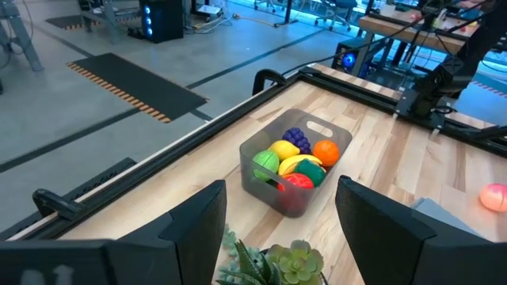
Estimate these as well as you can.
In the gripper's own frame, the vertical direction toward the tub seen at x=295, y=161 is down.
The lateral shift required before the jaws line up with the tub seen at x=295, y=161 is 6 cm to the right.
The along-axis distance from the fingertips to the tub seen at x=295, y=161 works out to 33 cm.
